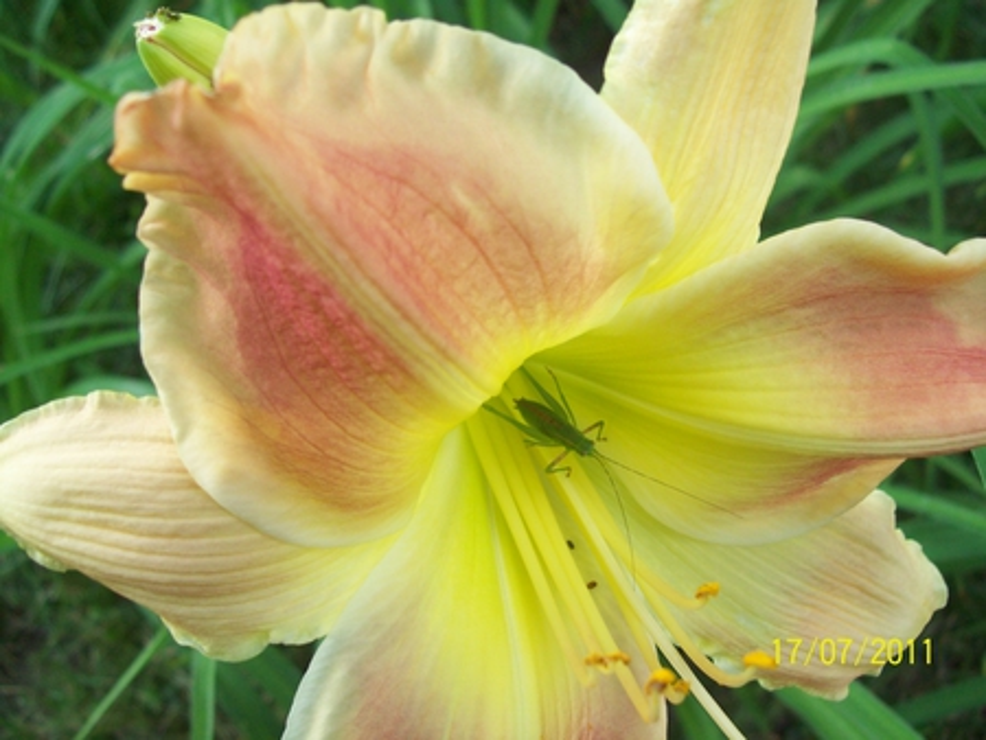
From the camera, the pale yellow petal located at (809, 598) is more distant than point (204, 136) by 6.8 cm.
Out of point (410, 285) and the pink blushed petal located at (713, 471), closest to the camera is point (410, 285).
In this image, the depth of the green katydid nymph located at (568, 434) is roughly 23.8 cm.
Looking through the camera, point (220, 366) is about 20.4 cm away.
Seen from the camera, point (395, 489) lies at a depth of 22.9 cm.
